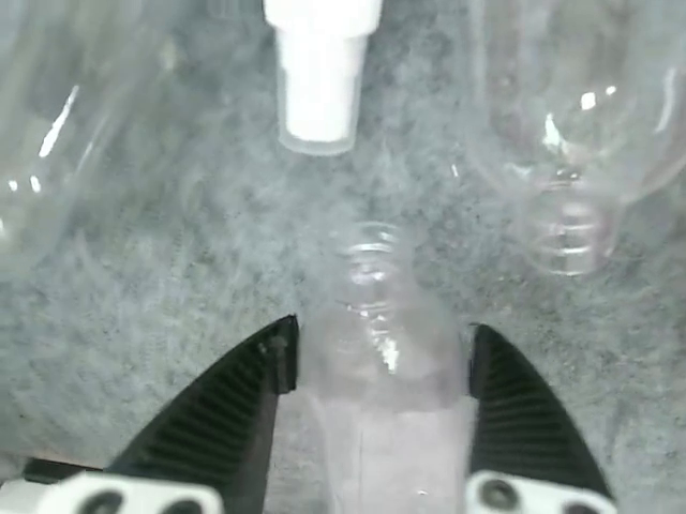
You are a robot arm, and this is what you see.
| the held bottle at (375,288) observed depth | 14 cm. |
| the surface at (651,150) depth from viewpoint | 12 cm. |
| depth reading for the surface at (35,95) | 12 cm. |
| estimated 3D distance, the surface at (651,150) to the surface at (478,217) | 4 cm. |
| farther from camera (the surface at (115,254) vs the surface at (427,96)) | The surface at (115,254). |
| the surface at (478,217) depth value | 13 cm. |
